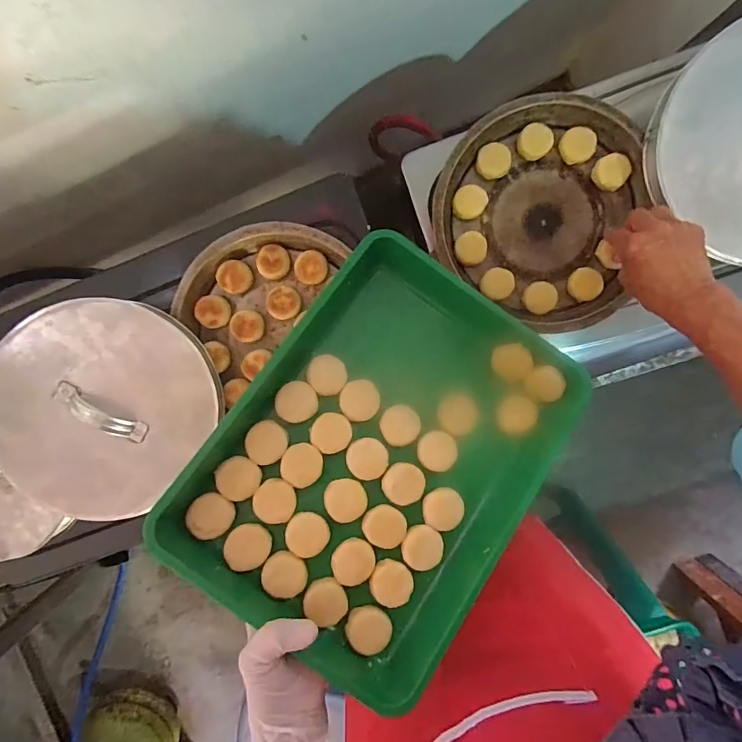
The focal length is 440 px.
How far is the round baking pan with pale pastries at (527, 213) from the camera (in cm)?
52.7
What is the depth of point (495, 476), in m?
0.390
